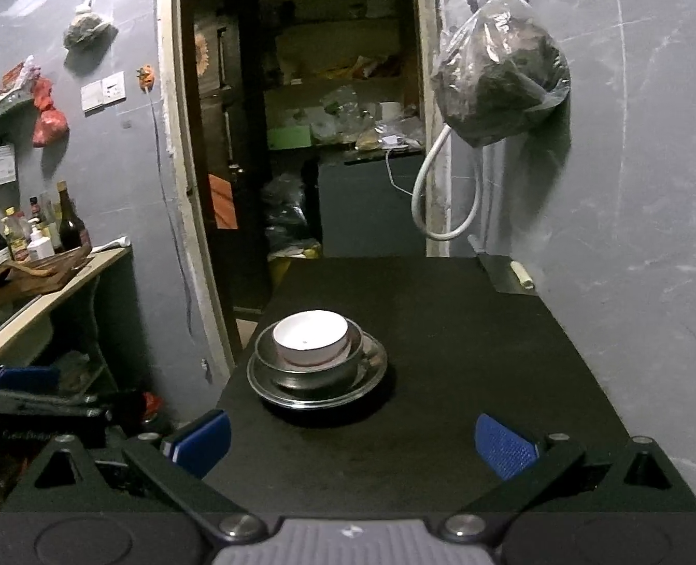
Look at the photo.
camera depth of the spot at pixel (266, 16): 1.83 metres.
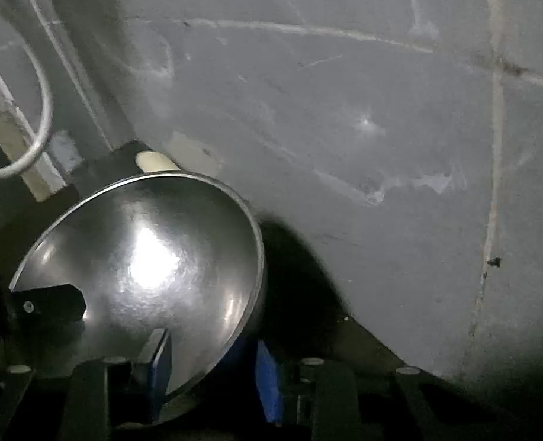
camera depth of the spot at pixel (84, 119): 0.58 metres.
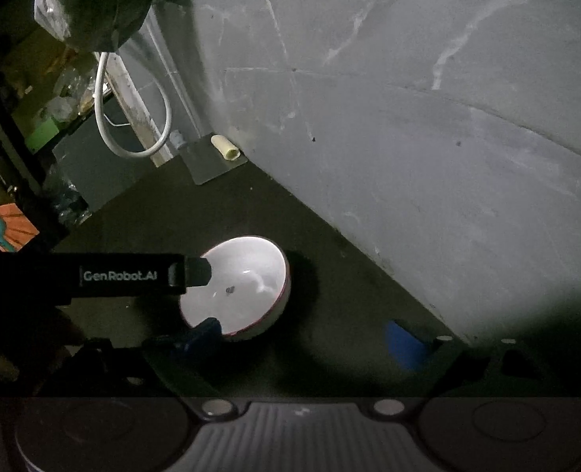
camera depth of the spot at pixel (258, 153): 0.35 metres.
